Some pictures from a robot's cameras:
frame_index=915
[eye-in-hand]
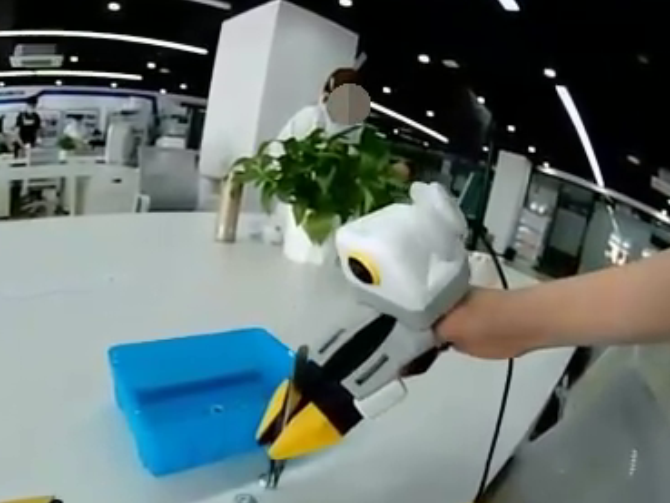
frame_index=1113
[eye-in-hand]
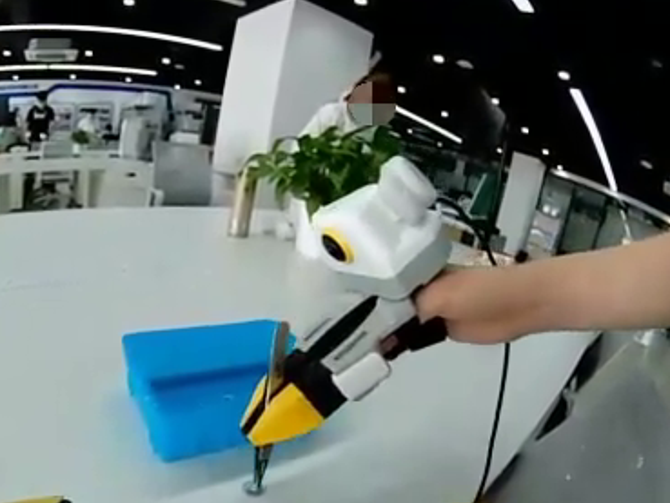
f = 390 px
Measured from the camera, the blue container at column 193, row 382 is 34 cm away.
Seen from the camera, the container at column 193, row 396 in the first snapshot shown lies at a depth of 33 cm.
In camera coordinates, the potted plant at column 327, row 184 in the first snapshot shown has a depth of 75 cm.
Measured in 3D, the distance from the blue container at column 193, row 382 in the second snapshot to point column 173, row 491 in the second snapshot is 14 cm.
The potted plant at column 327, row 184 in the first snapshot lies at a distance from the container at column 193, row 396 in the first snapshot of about 52 cm.
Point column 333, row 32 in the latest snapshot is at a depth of 300 cm.
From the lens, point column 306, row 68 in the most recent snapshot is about 296 cm away.
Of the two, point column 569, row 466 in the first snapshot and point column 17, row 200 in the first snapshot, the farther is point column 17, row 200 in the first snapshot.
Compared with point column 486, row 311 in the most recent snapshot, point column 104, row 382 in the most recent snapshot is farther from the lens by 7 cm.
